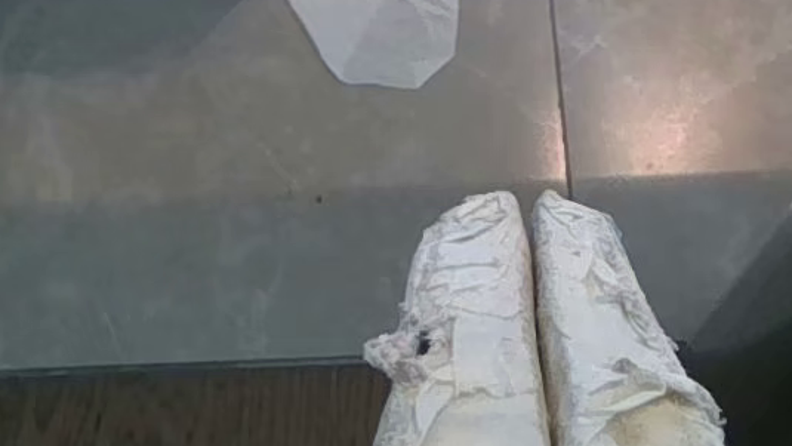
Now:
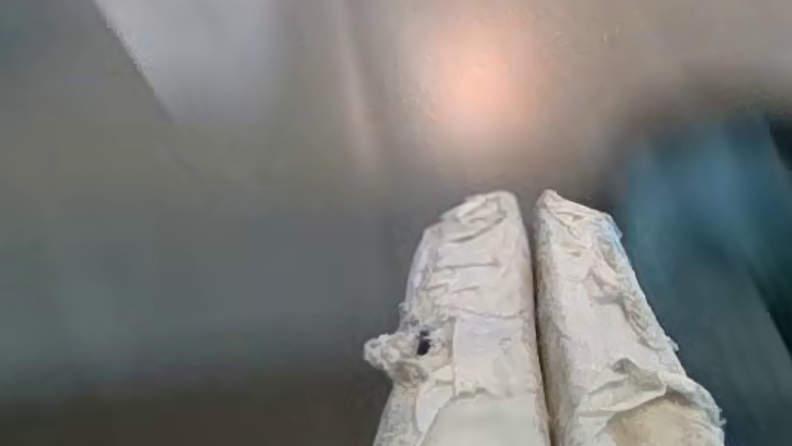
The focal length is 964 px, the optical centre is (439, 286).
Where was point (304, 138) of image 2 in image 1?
[483, 121]
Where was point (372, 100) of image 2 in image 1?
[559, 82]
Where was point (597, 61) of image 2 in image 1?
out of view
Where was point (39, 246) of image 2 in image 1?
[201, 223]
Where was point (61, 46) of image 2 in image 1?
[238, 25]
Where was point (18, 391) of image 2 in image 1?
[168, 372]
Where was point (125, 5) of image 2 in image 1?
out of view
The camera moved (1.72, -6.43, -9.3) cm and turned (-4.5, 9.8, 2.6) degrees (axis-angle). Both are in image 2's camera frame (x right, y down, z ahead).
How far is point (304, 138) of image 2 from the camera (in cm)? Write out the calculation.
Match in image 1: (483, 121)
Lens distortion: small
With the camera's turn undone = (483, 121) rotated by (4.5, -9.8, -2.6) degrees = (307, 42)
Shift in y = 42 - 138 = -96 px
Pixels from centre = 42 - 286 = -244 px
Depth = (focal length * move down - pixels from centre * move ahead) / shift = (964 * (-6.43) - (-244) * (-9.3)) / (-96) = (-6198.52 - 2269.2) / (-96) = -8467.72 / (-96) = 88.2 cm
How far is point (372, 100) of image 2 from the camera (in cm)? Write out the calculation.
Match in image 1: (559, 82)
Lens distortion: small
With the camera's turn undone = (559, 82) rotated by (4.5, -9.8, -2.6) degrees = (383, 1)
Shift in y = 1 - 100 = -99 px
Pixels from centre = 1 - 286 = -285 px
Depth = (focal length * move down - pixels from centre * move ahead) / shift = (964 * (-6.43) - (-285) * (-9.3)) / (-99) = (-6198.52 - 2650.5) / (-99) = -8849.02 / (-99) = 89.4 cm
